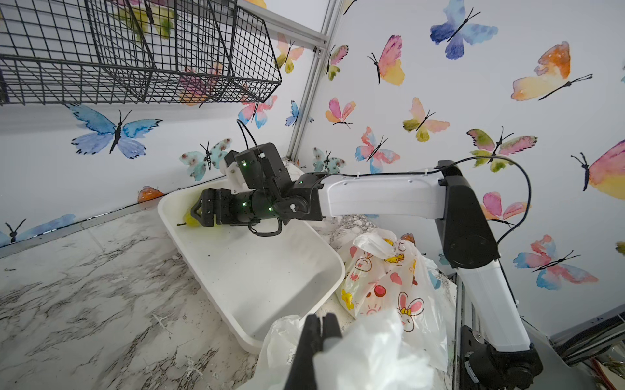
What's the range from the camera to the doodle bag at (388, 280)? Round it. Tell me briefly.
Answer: In camera coordinates, the doodle bag at (388, 280) has a depth of 45 centimetres.
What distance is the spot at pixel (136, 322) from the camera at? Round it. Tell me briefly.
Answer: From the viewpoint of this photo, the spot at pixel (136, 322) is 33 centimetres away.
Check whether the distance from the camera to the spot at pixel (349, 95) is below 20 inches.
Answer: Nope.
